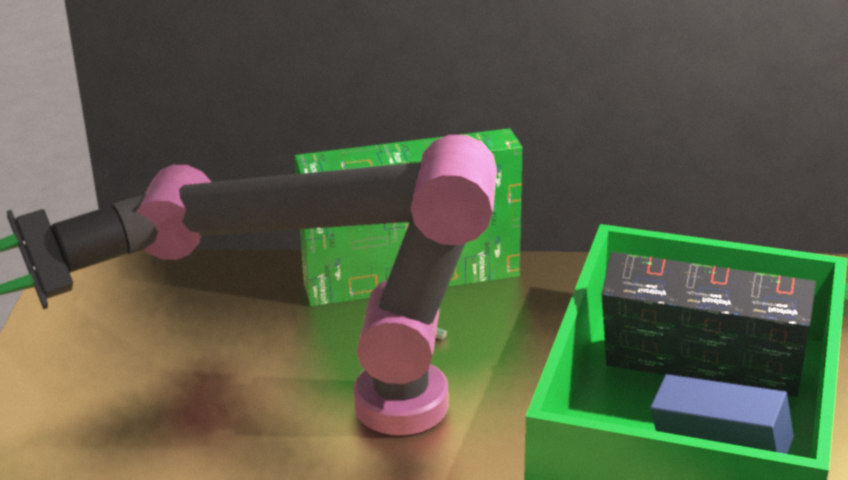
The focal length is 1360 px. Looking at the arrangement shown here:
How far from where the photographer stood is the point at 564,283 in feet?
5.964

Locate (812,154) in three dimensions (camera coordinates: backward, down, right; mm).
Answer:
(-2112, -133, 604)

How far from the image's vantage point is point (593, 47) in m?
2.035

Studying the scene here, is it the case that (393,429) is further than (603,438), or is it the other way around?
(393,429)

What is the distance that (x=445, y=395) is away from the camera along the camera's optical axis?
1564 mm

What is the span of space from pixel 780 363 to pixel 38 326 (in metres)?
0.927

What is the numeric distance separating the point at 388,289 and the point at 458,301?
0.303 meters

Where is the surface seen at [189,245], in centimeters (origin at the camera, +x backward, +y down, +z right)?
(-164.6, 0.7, -28.4)

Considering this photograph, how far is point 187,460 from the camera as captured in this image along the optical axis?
1.521 meters

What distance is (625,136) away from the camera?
211.0cm

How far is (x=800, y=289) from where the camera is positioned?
58.51 inches

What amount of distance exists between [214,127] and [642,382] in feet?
2.798

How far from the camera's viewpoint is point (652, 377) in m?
1.632

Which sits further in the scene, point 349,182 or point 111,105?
point 111,105

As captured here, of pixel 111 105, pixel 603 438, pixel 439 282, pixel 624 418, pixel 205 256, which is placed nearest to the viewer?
pixel 603 438

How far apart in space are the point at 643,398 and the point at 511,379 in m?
0.159

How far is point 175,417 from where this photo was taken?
1.587 m

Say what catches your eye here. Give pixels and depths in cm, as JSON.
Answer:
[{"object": "block", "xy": [723, 413], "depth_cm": 137.9}]
